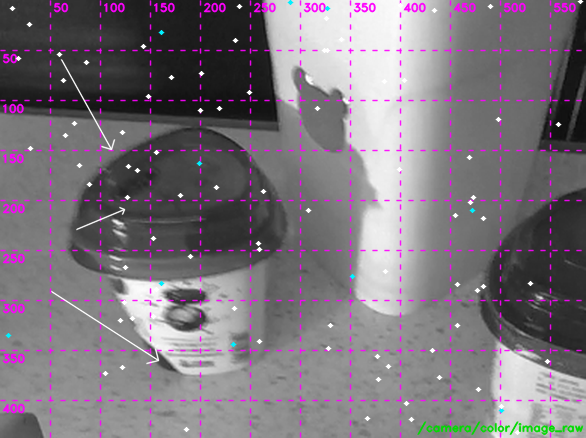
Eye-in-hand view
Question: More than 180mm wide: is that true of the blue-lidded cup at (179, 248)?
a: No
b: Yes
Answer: a

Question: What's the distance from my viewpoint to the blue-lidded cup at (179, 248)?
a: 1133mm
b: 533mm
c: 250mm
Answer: c

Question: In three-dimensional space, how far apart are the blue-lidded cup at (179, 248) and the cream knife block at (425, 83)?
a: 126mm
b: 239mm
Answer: a

